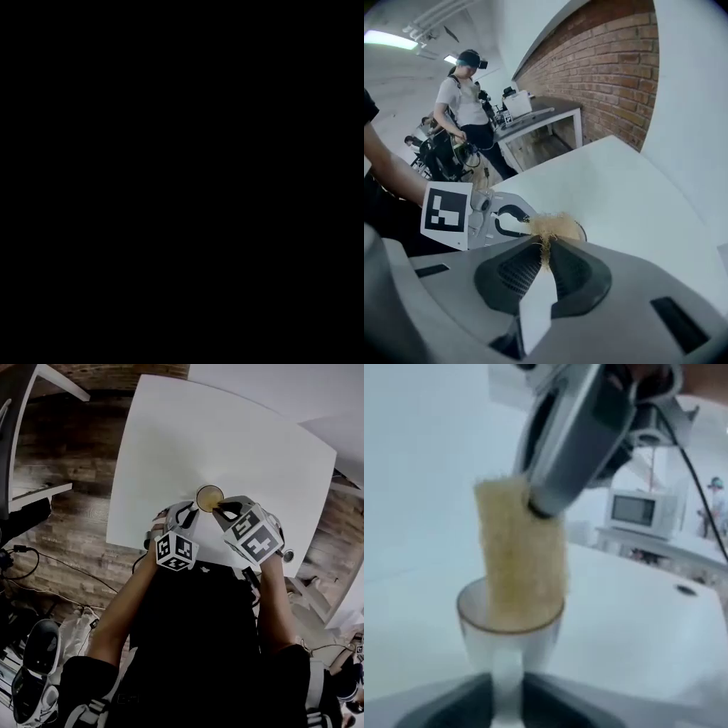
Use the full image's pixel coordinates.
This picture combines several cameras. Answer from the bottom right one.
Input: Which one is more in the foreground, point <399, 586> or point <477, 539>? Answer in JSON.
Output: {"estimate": "point <399, 586>"}
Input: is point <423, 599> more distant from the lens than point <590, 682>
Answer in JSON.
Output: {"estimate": true}
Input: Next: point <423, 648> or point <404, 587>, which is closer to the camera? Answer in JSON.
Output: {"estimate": "point <423, 648>"}
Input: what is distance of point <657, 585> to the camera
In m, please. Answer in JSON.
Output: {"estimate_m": 0.366}
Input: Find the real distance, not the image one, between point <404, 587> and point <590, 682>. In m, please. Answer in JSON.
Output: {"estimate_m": 0.357}
